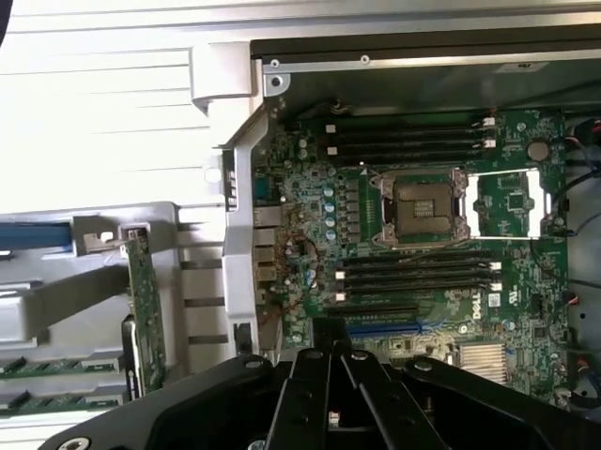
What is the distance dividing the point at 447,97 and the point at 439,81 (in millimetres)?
48

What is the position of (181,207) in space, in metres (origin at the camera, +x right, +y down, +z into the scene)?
(-0.121, -0.022, 0.377)

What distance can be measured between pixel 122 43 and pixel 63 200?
170 millimetres

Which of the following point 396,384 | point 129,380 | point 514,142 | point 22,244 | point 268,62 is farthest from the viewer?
point 514,142

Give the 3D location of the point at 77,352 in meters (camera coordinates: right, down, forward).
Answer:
(-0.228, 0.126, 0.376)

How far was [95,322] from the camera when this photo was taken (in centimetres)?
37.4

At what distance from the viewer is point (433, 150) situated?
35.3cm

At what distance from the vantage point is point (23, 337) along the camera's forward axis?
236mm

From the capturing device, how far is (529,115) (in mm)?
353

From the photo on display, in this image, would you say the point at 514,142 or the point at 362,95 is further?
the point at 514,142

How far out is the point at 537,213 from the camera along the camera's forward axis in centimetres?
30.9

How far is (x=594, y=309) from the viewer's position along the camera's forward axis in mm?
376

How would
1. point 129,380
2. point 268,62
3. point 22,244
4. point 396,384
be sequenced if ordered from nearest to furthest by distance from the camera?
point 396,384
point 268,62
point 22,244
point 129,380

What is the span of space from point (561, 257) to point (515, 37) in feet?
0.81

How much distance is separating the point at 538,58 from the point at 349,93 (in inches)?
5.07

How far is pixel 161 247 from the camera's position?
1.162ft

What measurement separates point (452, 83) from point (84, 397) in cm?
43.4

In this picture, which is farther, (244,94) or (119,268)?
(119,268)

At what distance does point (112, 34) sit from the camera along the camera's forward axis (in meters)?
0.36

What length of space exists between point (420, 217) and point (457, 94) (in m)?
0.12

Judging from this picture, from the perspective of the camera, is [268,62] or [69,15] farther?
[69,15]

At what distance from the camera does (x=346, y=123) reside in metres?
0.35

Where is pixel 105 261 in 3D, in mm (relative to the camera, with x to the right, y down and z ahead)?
(-197, 32, 372)
